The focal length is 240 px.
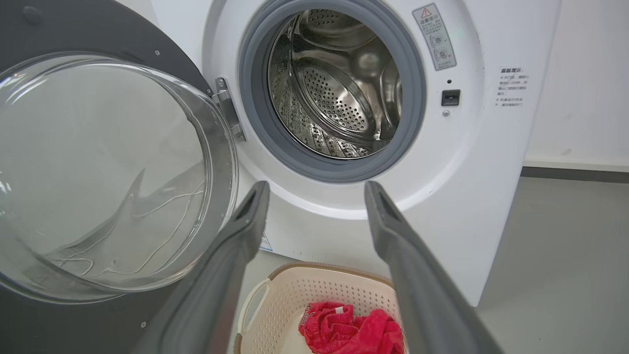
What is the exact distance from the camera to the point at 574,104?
2.332ft

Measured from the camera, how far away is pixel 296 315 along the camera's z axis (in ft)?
1.960

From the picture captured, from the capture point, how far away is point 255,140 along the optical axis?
549 mm

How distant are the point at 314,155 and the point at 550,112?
800mm

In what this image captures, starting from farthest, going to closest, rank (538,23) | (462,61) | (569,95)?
1. (569,95)
2. (462,61)
3. (538,23)

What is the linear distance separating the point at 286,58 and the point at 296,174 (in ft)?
1.451

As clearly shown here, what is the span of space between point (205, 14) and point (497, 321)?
0.849 metres

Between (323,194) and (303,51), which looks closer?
(323,194)

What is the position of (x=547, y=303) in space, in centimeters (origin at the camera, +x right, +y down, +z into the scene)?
(53.8, 29.0, 52.5)

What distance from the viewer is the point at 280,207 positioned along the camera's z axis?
2.004 ft

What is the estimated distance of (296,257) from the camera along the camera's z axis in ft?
2.336

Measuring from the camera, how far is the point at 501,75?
0.286m

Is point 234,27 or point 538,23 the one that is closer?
point 538,23

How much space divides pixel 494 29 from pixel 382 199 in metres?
0.299

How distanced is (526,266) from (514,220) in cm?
16.8

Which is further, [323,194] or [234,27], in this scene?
[323,194]

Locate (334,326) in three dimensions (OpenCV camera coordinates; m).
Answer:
(0.046, 0.302, 0.486)

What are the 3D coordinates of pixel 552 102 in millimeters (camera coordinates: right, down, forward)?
(761, -234, 734)

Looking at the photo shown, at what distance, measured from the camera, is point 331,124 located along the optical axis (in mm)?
872

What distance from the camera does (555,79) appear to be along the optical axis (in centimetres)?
70.2

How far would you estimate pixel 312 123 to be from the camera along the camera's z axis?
84.0 cm

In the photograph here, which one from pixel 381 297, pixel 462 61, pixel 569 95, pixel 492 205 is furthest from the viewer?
pixel 569 95

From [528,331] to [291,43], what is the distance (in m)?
0.968
